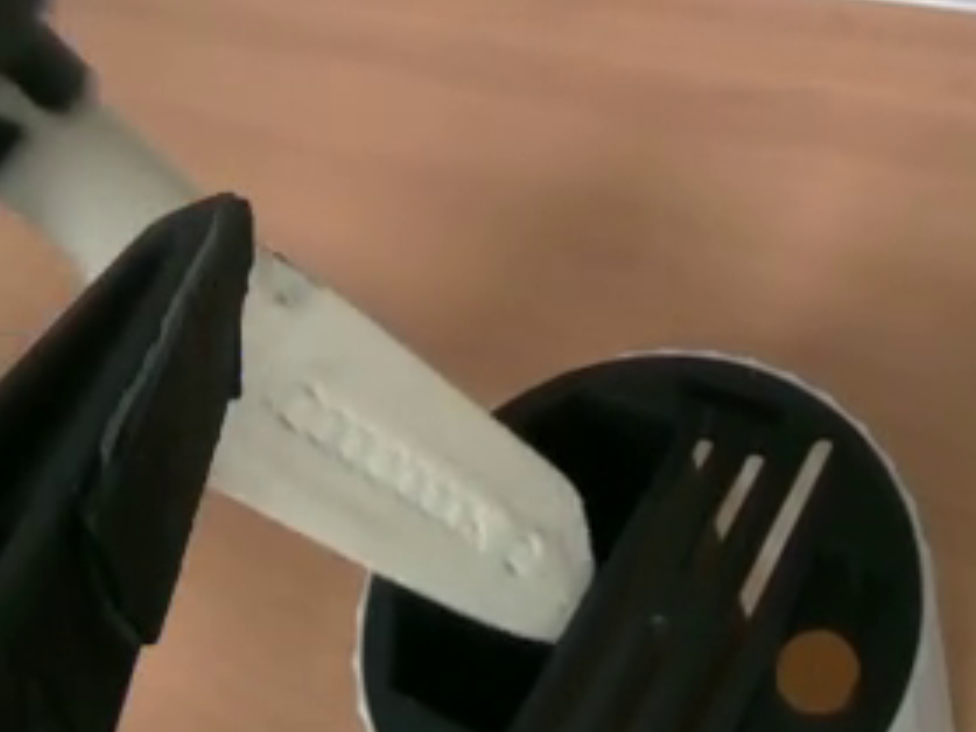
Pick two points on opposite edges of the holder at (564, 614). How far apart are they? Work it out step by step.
Real span ≈ 14.3 cm
Opposite edges: (358, 614), (925, 614)
Span in the image = 925 - 358 = 567 px
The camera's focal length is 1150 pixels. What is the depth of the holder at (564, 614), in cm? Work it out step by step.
Distance = focal length × real span / span in the image = 1150 × 14.3 / 567 = 29.0 cm
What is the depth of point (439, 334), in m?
0.675
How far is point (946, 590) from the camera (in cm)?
49.1
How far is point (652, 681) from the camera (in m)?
0.280
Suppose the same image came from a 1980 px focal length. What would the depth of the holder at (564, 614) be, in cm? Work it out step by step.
Distance = focal length × real span / span in the image = 1980 × 14.3 / 567 = 49.9 cm
